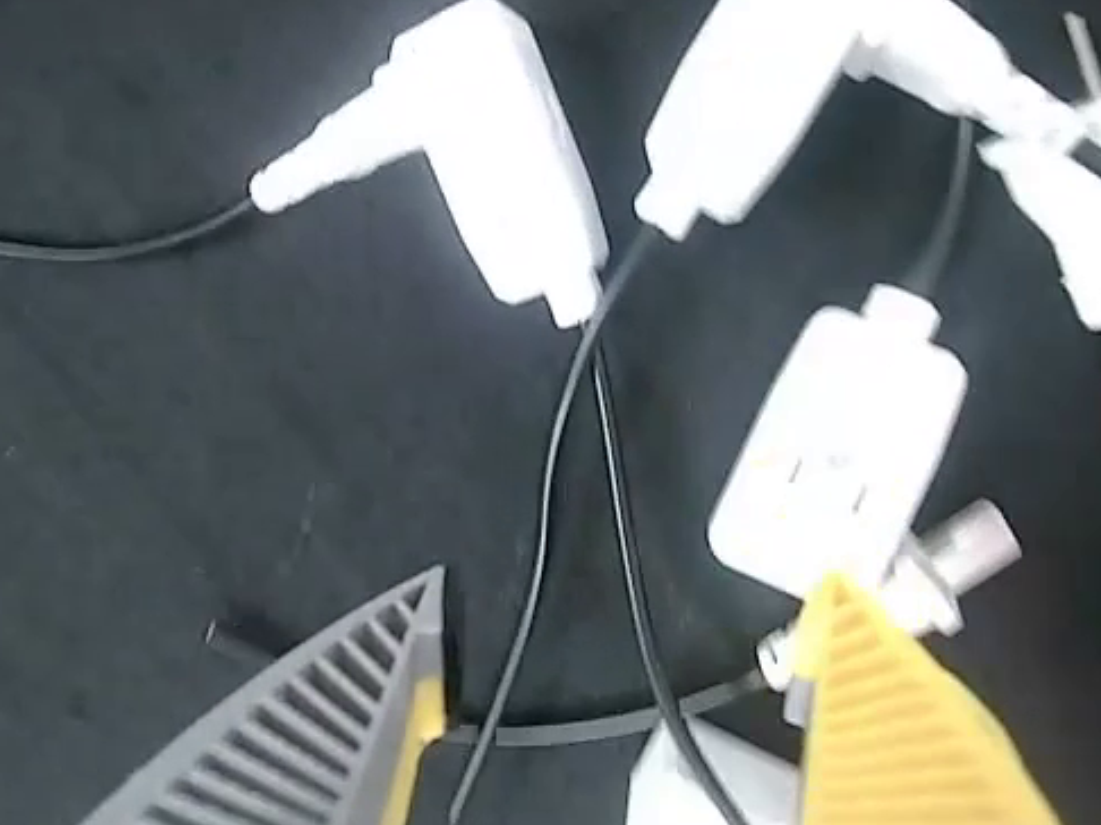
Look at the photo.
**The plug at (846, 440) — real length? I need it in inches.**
2.2

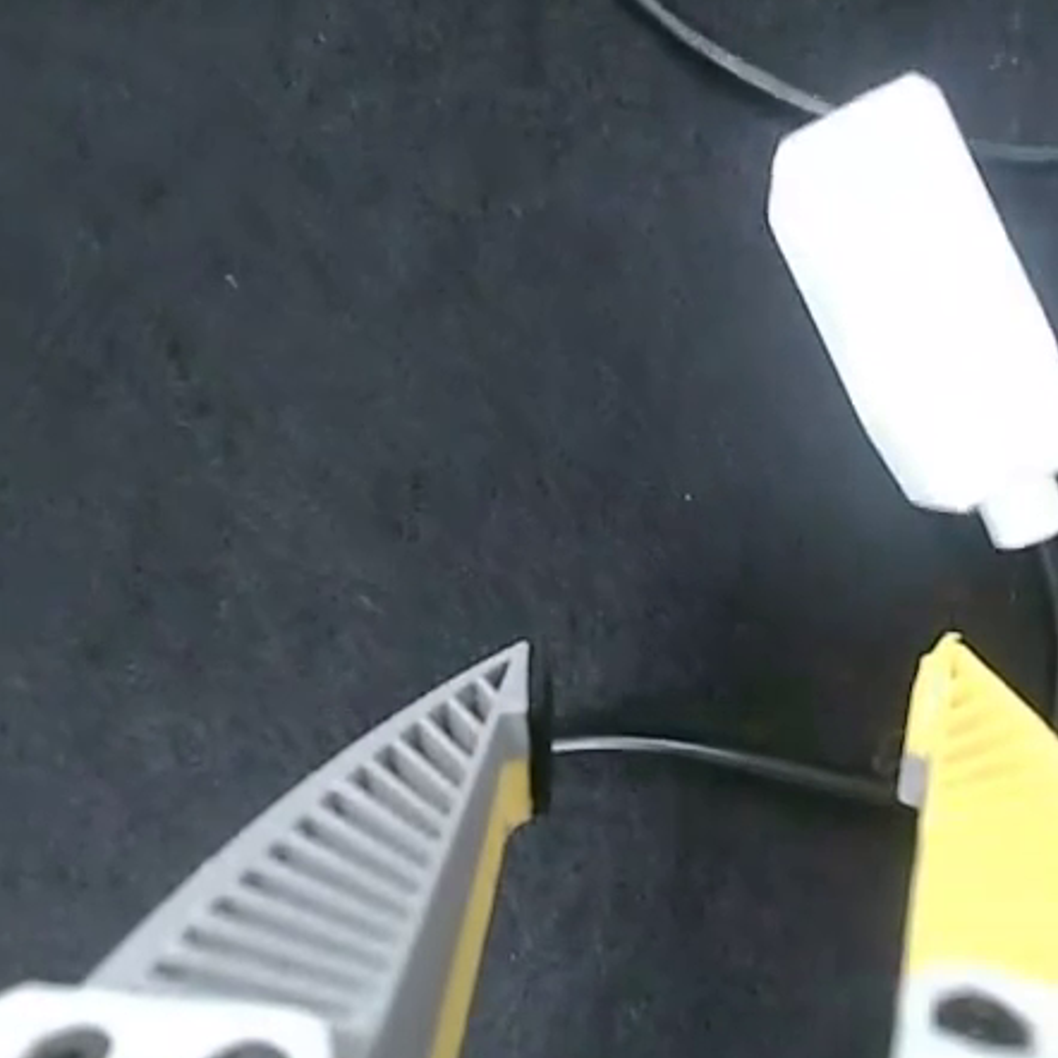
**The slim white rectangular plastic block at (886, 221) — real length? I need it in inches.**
2.2

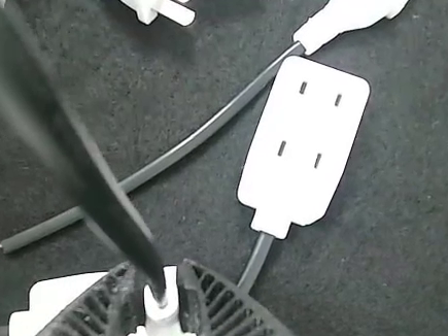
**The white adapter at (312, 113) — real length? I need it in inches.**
2.2

